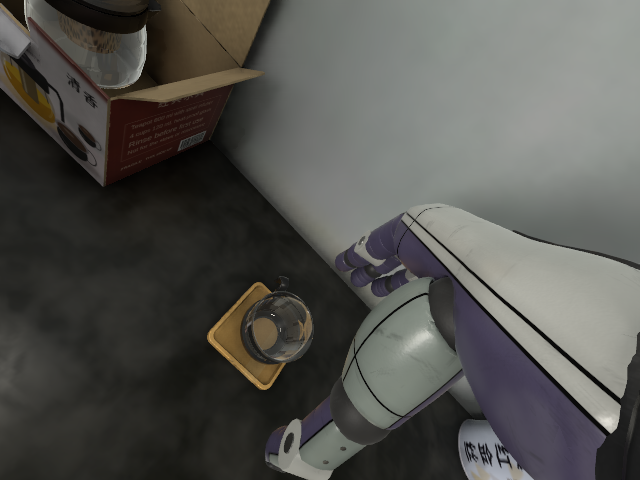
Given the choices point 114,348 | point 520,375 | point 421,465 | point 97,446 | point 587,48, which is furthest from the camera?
point 421,465

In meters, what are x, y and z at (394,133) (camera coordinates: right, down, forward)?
(0.075, -0.107, 0.288)

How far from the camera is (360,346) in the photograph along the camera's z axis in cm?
8.8

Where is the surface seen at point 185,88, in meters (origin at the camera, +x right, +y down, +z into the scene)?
(-0.110, -0.124, 0.236)

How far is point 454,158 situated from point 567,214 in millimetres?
109

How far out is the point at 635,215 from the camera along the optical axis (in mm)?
235

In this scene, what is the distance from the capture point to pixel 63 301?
0.245 m

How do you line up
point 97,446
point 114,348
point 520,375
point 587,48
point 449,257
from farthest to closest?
point 114,348 > point 97,446 > point 587,48 > point 449,257 > point 520,375

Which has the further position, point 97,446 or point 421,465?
point 421,465

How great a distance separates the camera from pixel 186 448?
0.252m

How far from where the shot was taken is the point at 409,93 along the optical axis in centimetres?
26.2

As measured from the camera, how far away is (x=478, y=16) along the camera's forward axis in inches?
8.35

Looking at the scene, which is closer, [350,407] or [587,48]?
[350,407]

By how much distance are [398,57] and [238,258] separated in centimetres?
26.9

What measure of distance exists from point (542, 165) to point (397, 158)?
0.407 ft

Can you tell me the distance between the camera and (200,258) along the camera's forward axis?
32.8cm

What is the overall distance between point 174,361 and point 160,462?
0.254 ft

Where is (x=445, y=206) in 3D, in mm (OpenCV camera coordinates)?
(50, -13, 116)

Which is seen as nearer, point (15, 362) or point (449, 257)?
point (449, 257)

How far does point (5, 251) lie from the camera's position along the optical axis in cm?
23.7

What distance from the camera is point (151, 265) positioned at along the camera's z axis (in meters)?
0.296

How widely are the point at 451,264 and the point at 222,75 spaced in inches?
11.41

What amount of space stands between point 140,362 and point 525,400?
0.977ft
